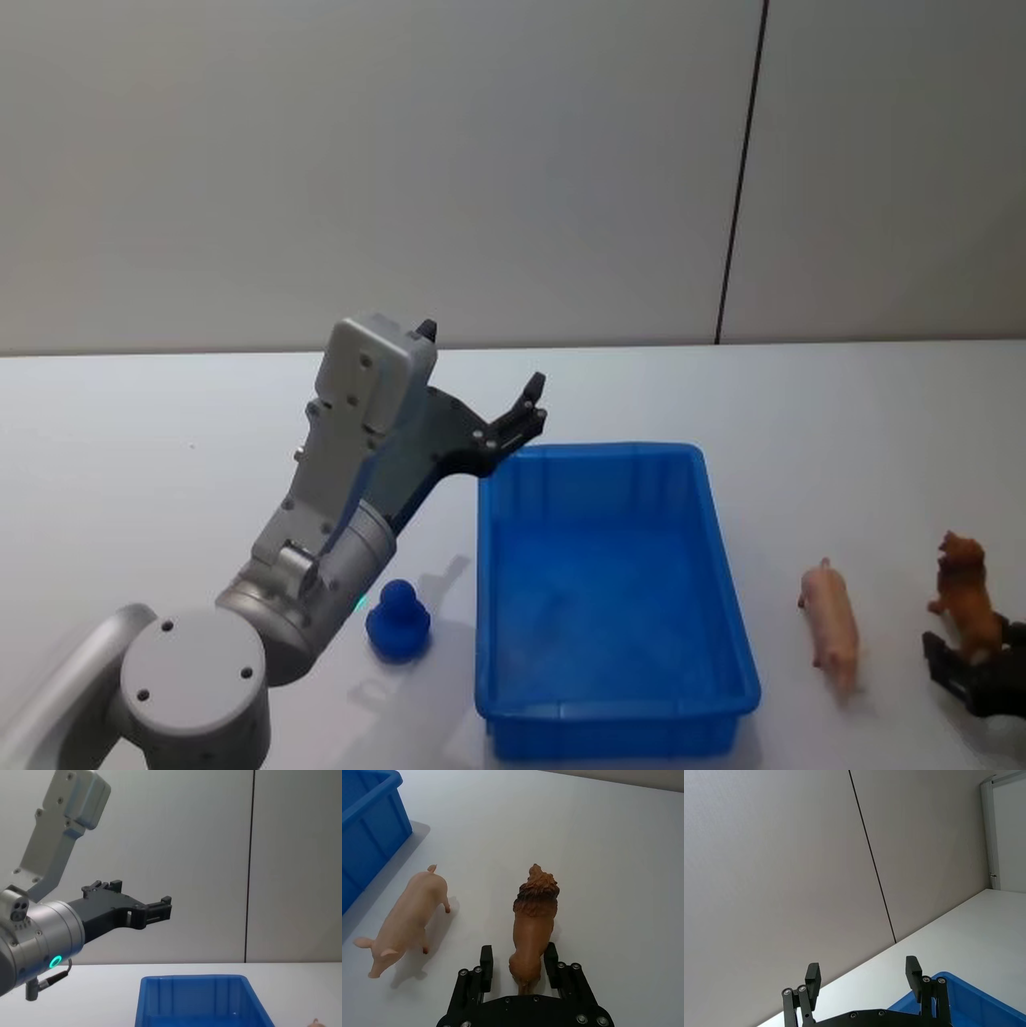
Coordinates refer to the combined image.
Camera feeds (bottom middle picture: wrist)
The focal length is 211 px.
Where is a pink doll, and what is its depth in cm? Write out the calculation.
Position in the image: (408, 916)
Edge pixels: (372, 967), (446, 885)
Size in pixels = √((446 − 372)² + (967 − 885)²) = 110 px
Real size ≈ 8.3 cm
Distance from the camera = focal length × real size / size in pixels = 211 × 8.3 / 110 = 15.9 cm
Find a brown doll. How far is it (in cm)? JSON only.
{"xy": [535, 914], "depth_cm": 15.1}
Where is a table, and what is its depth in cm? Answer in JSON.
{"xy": [608, 850], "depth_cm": 27.5}
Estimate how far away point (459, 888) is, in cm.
23.1
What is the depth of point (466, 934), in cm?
19.8
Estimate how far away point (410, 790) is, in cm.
35.0
